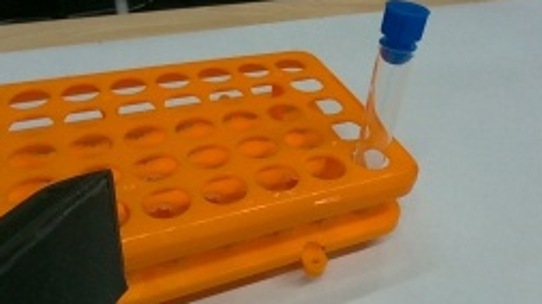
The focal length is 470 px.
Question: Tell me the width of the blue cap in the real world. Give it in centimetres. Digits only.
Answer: 1.4

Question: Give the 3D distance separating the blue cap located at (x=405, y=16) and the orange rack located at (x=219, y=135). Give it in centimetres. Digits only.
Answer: 9.6

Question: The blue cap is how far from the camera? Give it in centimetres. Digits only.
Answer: 16.4

